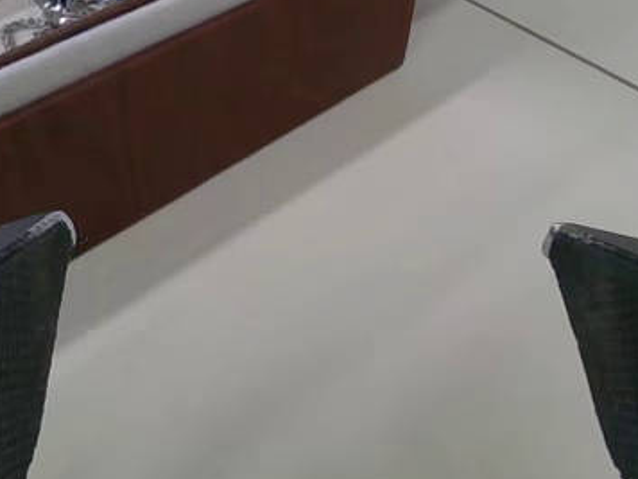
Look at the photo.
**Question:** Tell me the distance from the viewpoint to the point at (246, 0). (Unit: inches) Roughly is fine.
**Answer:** 7 inches

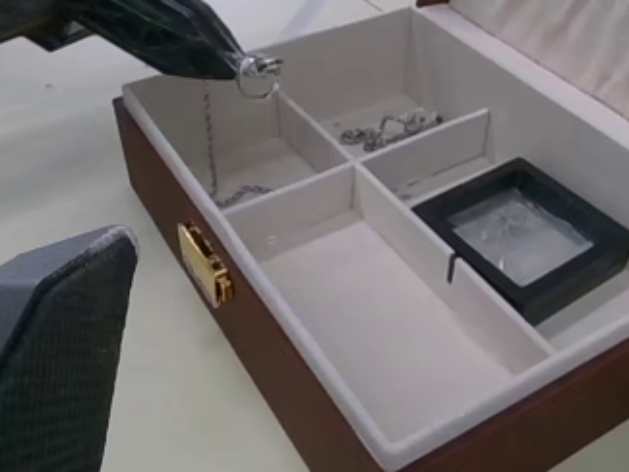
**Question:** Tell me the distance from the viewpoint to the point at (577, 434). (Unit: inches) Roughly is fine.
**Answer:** 10 inches

